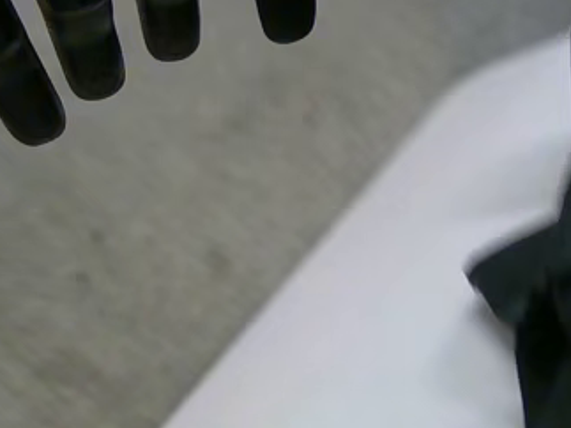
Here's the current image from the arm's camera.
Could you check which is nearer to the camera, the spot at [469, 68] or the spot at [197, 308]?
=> spot at [197, 308]
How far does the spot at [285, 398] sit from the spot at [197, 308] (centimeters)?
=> 17.6
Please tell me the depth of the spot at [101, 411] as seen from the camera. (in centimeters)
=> 61.2
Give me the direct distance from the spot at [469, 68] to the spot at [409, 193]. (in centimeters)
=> 30.6
